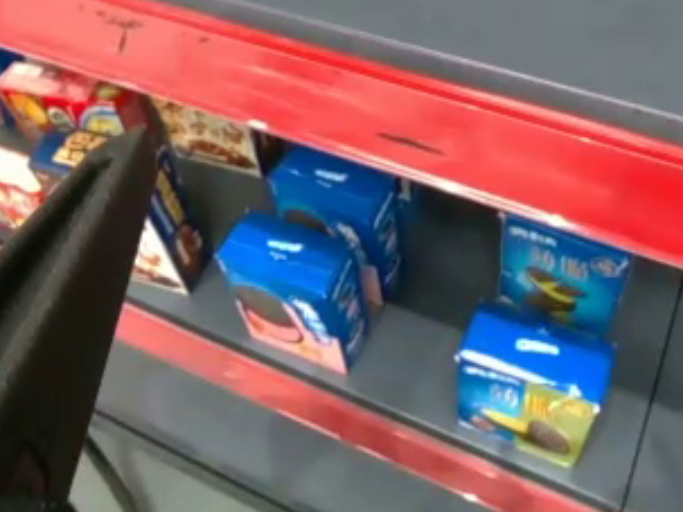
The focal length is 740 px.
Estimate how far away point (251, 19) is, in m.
0.291
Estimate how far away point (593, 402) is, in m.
0.464
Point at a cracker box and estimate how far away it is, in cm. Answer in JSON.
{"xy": [533, 382], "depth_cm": 47.6}
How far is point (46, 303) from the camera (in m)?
0.085
